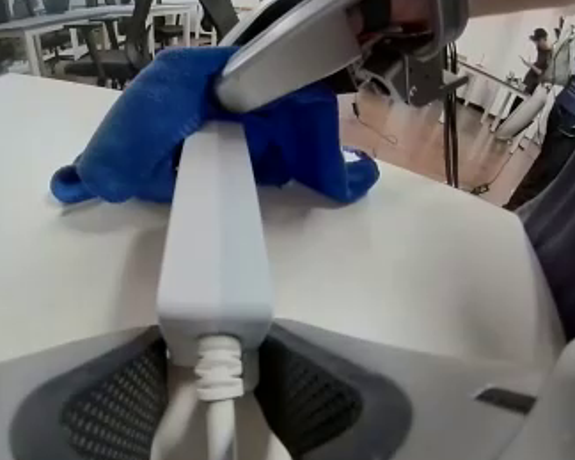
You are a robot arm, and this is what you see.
The range from the camera to the surface at (311,95) is 14.7 centimeters.
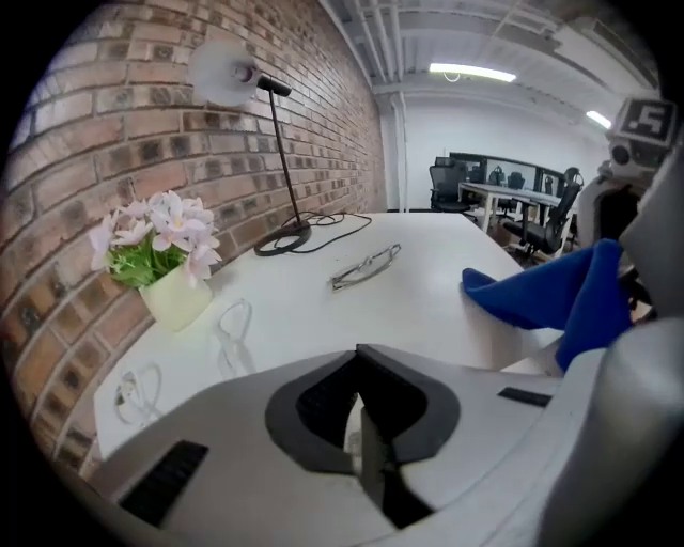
The range from the camera to the surface at (499,283) is 12.9 centimeters.
